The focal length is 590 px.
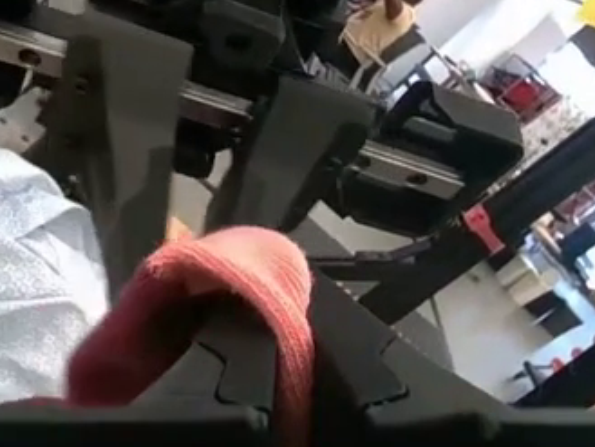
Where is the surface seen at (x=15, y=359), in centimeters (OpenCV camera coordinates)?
(-19.5, 9.4, 38.7)

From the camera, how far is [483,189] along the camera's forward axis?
18.8 centimetres

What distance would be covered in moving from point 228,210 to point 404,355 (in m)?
0.094

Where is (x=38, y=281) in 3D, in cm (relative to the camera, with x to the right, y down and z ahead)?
(-18.5, 4.2, 40.2)

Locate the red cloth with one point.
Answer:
(248, 257)

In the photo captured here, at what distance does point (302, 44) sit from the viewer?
17.7 cm

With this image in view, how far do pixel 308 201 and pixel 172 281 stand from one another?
82 millimetres

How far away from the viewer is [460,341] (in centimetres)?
368.7

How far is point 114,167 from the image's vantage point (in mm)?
141

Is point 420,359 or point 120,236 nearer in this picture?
point 420,359

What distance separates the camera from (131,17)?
0.515 ft

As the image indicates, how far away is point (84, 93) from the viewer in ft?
0.477

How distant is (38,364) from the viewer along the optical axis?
0.392 meters

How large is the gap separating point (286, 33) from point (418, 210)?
7.2cm

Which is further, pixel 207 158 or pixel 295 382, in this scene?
pixel 207 158

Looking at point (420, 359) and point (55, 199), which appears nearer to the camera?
point (420, 359)

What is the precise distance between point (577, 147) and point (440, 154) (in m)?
0.429

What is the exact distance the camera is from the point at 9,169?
1.423 feet
